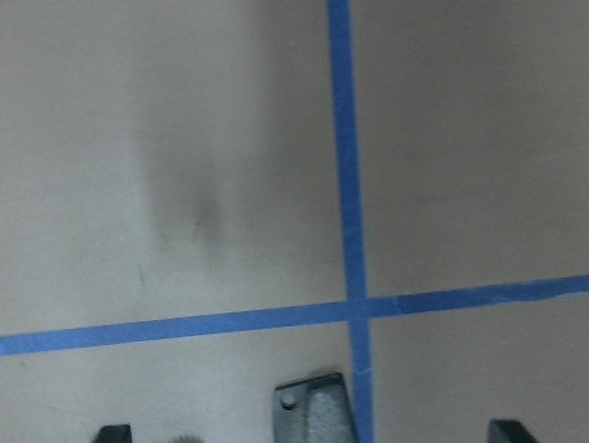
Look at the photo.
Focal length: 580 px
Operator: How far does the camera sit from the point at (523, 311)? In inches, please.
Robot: 11.7 in.
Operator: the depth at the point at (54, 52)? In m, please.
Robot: 0.255 m.
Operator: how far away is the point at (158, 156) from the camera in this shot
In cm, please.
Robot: 26.7 cm.
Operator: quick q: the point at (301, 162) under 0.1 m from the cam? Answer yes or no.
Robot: No.
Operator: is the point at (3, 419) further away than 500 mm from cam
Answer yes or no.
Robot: No.
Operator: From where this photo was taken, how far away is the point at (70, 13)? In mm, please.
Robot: 253 mm.
